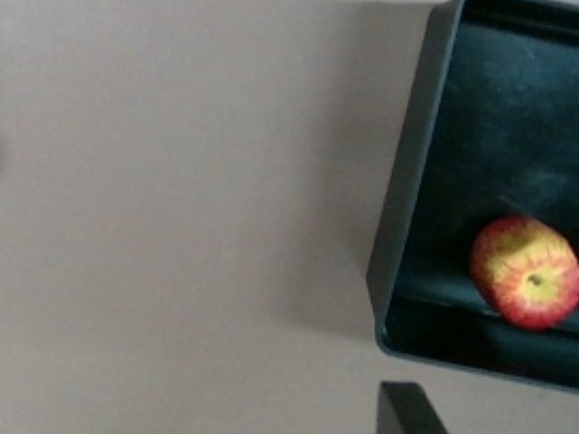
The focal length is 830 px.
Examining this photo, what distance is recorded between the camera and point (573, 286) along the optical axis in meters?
0.59

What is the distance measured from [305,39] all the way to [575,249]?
259 mm

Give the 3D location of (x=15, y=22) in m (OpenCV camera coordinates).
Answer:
(-0.203, -0.144, 0.582)

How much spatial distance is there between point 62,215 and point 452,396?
1.096 ft

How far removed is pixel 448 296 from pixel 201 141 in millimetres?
223

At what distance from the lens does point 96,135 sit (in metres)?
0.61

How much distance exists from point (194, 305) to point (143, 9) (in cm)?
23.0

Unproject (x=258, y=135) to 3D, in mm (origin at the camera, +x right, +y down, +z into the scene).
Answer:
(-24, -62, 618)

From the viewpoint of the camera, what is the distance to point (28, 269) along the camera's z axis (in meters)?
0.63

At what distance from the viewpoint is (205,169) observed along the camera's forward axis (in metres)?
0.62

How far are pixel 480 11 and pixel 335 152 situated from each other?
0.476 feet

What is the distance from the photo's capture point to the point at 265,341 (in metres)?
0.66

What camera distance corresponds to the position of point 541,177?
0.64m

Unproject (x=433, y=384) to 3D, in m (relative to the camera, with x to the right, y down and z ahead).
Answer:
(0.109, 0.127, 0.680)

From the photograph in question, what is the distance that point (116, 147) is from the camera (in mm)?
612

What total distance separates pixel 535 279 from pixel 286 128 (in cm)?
20.0

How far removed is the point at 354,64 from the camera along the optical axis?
2.003 feet

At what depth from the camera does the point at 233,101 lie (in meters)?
0.61
